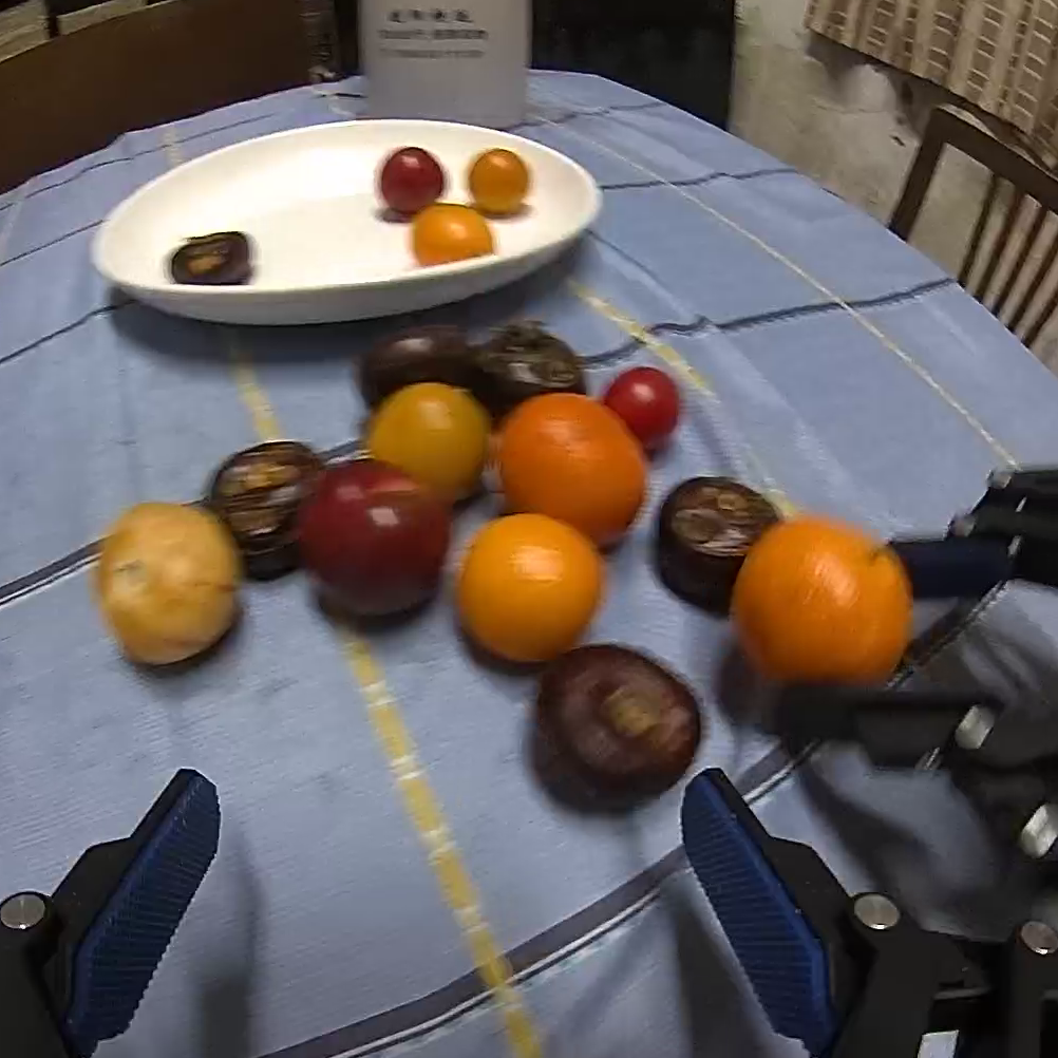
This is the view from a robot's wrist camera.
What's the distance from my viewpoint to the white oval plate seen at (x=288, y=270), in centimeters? 27.4 cm.
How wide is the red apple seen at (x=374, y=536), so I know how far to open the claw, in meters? 0.038 m.
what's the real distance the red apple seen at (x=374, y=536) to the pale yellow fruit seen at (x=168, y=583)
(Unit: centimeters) 5.2 cm.
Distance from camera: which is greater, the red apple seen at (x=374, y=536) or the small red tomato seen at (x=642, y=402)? The small red tomato.
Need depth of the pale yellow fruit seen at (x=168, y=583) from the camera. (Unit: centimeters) 14.9 cm.
